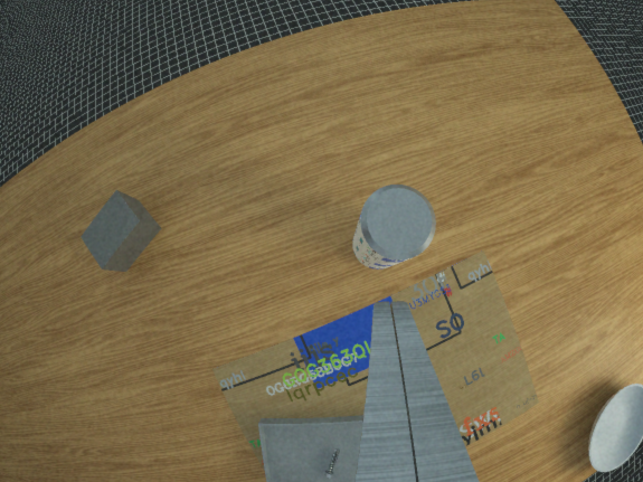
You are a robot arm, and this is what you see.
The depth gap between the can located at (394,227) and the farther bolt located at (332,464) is 92 millimeters.
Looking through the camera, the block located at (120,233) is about 319 millimeters away.
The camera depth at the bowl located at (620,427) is 295 millimeters.
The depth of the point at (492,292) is 339 millimeters.
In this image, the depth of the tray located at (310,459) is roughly 321 millimeters.
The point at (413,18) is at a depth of 393 millimeters.
